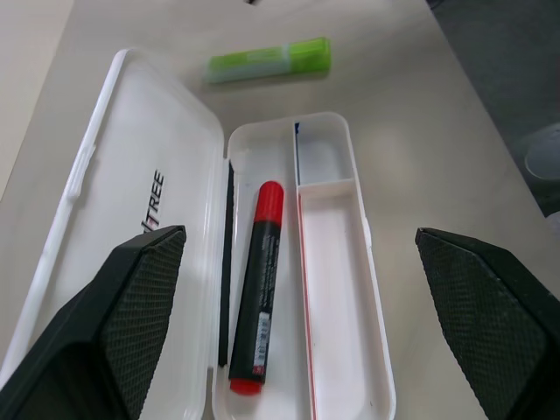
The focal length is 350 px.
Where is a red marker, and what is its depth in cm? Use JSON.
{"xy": [255, 334], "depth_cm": 17.6}
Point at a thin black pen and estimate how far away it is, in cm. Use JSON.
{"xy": [228, 263], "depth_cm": 21.2}
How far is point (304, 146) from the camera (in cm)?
24.4
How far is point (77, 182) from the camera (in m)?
0.127
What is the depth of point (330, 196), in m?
0.221
